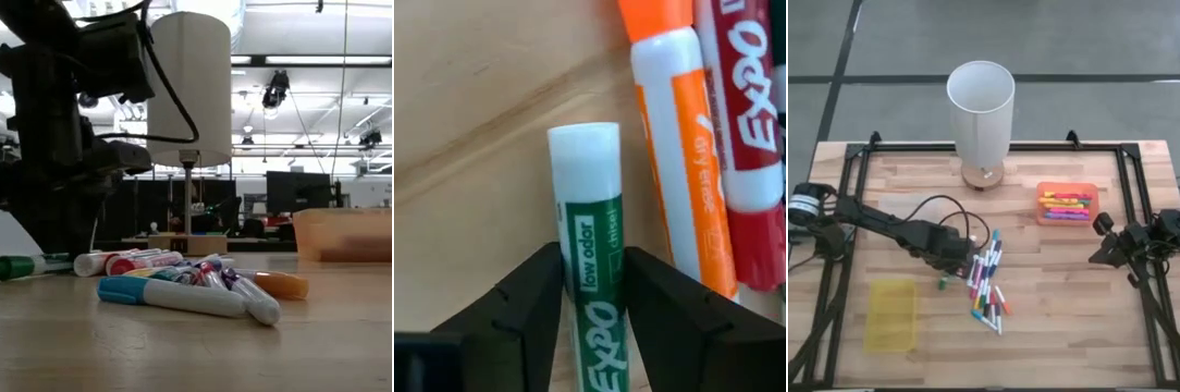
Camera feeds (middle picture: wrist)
**Question:** How far is the green marker near 591,261 from where the fingertips are?
**Answer:** 2.0cm.

**Question:** To line the hand up with the orange marker near 681,163, how far left or right, and how far up or down?
**Answer:** Right by 2.1cm, up by 3.4cm.

